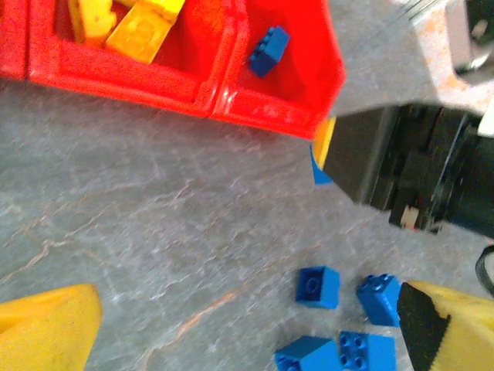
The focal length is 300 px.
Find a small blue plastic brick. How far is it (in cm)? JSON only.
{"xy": [378, 293], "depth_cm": 29.4}
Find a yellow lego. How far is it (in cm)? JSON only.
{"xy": [140, 35], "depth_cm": 23.2}
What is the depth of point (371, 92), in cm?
46.6
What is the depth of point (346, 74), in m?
0.442
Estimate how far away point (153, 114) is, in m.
0.250
